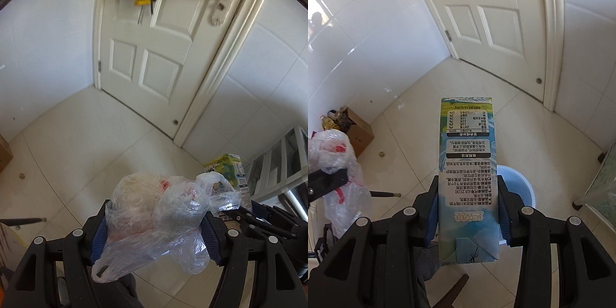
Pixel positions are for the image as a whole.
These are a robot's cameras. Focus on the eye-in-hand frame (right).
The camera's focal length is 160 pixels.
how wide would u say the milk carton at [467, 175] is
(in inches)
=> roughly 1.4 in
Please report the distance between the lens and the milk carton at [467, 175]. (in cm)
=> roughly 10.1 cm
